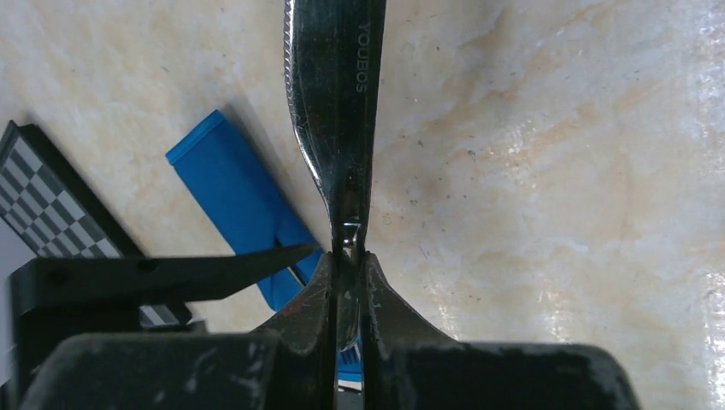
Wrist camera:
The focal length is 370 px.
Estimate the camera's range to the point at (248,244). It's about 30.9 cm away.
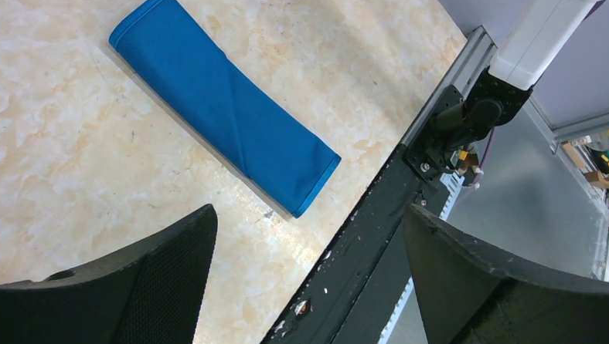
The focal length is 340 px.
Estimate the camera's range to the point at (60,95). It's about 29.7 cm away.
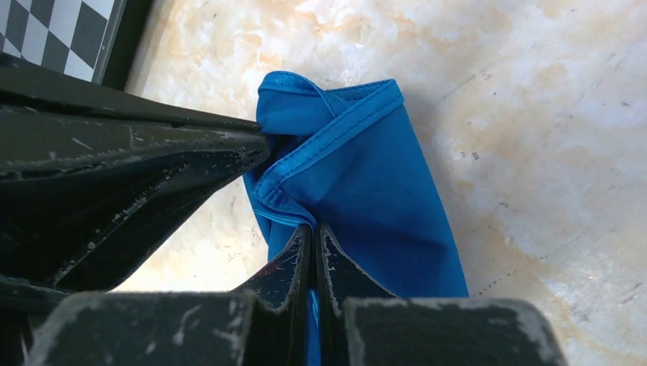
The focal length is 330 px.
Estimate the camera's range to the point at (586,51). It's about 11.6 cm away.
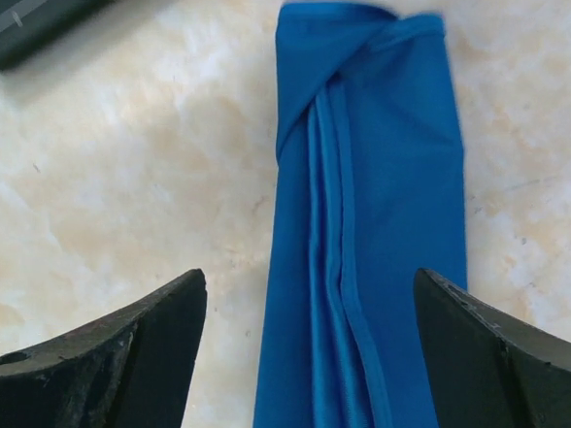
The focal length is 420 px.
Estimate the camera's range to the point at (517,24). It's about 21.5 cm away.
